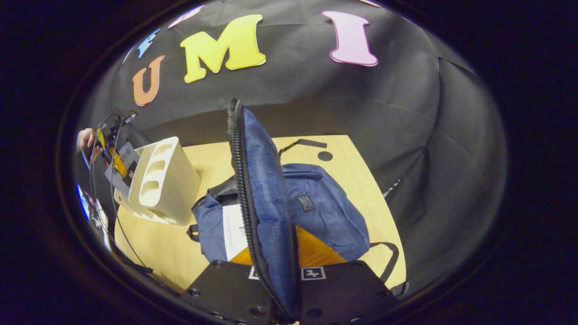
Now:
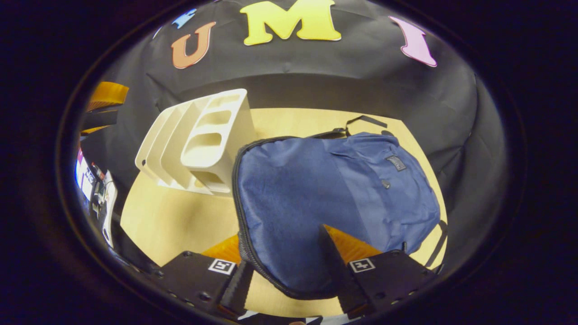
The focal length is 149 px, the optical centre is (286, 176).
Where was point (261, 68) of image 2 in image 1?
[200, 106]
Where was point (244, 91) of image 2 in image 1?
[176, 139]
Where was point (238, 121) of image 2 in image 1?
[171, 168]
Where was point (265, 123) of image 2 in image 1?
[210, 160]
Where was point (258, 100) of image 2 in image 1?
[204, 137]
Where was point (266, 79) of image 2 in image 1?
[206, 116]
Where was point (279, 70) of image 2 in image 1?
[215, 106]
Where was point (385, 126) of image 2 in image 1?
[325, 146]
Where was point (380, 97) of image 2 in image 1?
[316, 116]
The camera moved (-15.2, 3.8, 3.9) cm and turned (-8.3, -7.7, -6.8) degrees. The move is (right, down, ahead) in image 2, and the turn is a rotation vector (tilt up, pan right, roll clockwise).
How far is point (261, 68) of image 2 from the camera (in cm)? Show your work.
Match in image 1: (200, 106)
Lens distortion: too large to triangulate
Depth by eye ≈ 43.4 cm
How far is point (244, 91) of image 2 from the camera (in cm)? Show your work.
Match in image 1: (176, 139)
Lens distortion: too large to triangulate
Depth by eye ≈ 32.5 cm
